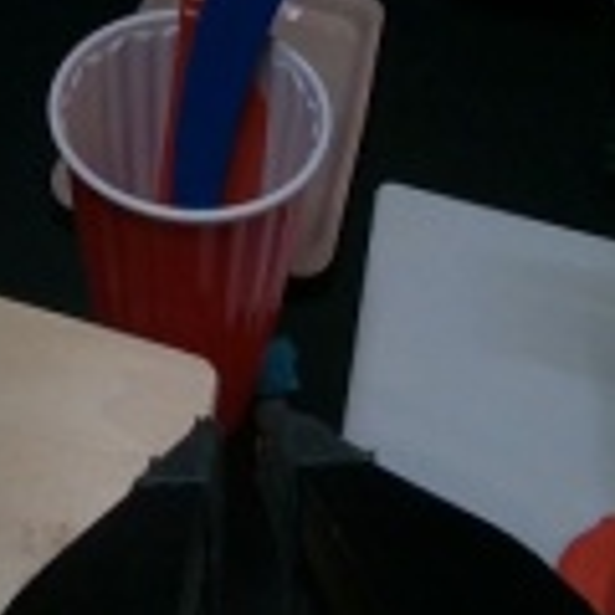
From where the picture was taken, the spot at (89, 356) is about 21 cm away.
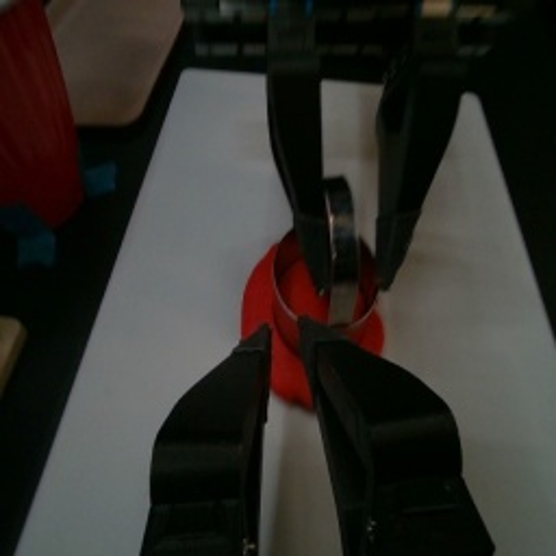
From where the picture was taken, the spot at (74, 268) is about 22 cm away.
